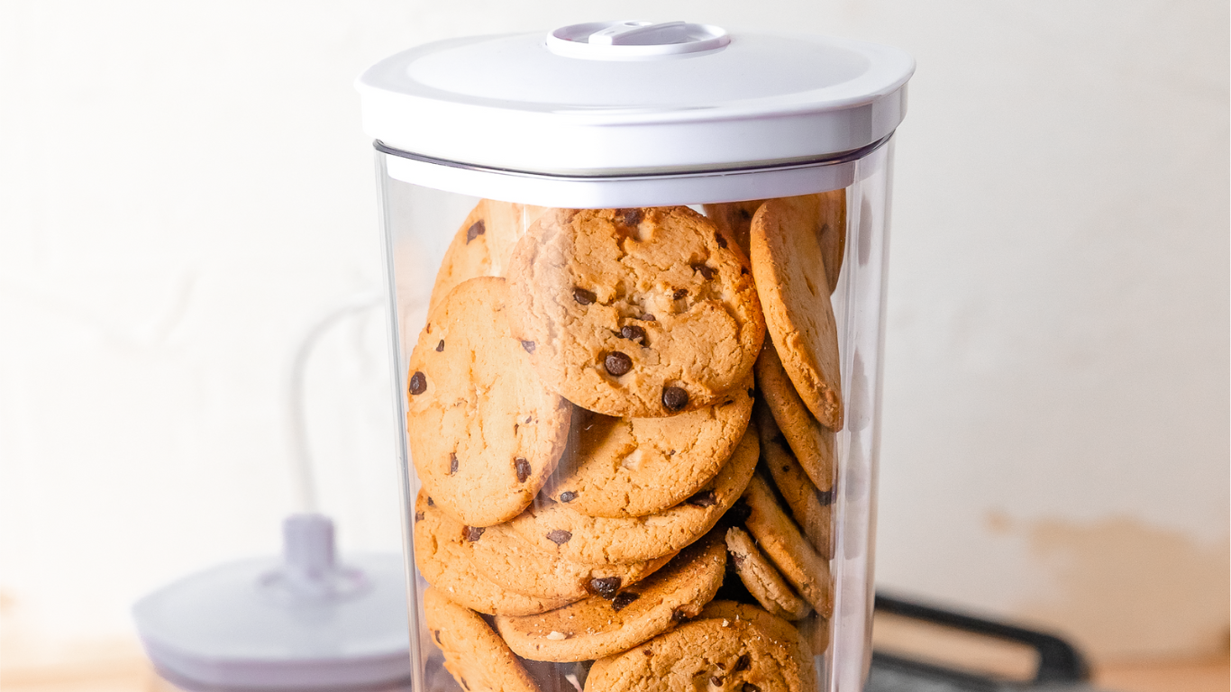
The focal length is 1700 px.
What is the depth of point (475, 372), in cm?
44.1
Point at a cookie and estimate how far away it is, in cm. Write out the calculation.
Position in the image: (635, 308)
Endpoints: (507, 274), (759, 345)
Size in pixels = sqrt((759 - 507)**2 + (345 - 274)**2) = 262 px
Physical size ~ 6.5 cm
Depth = focal length * physical size / size in pixels = 1700 * 6.5 / 262 = 42.2 cm
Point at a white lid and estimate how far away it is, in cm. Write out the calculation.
Position in the image: (638, 101)
Endpoints: (367, 101), (904, 96)
Size in pixels = sqrt((904 - 367)**2 + (101 - 96)**2) = 537 px
Physical size ~ 13.1 cm
Depth = focal length * physical size / size in pixels = 1700 * 13.1 / 537 = 41.5 cm
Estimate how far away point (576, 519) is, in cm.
43.0
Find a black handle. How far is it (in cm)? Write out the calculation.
Position in the image: (1040, 641)
Endpoints: (878, 595), (1087, 669)
Size in pixels = sqrt((1087 - 878)**2 + (669 - 595)**2) = 222 px
Physical size ~ 8.1 cm
Depth = focal length * physical size / size in pixels = 1700 * 8.1 / 222 = 62.0 cm
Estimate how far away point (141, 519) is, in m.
0.727
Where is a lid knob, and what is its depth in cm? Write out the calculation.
Position in the image: (635, 40)
Endpoints: (547, 40), (729, 39)
Size in pixels = sqrt((729 - 547)**2 + (40 - 39)**2) = 182 px
Physical size ~ 4.8 cm
Depth = focal length * physical size / size in pixels = 1700 * 4.8 / 182 = 44.8 cm
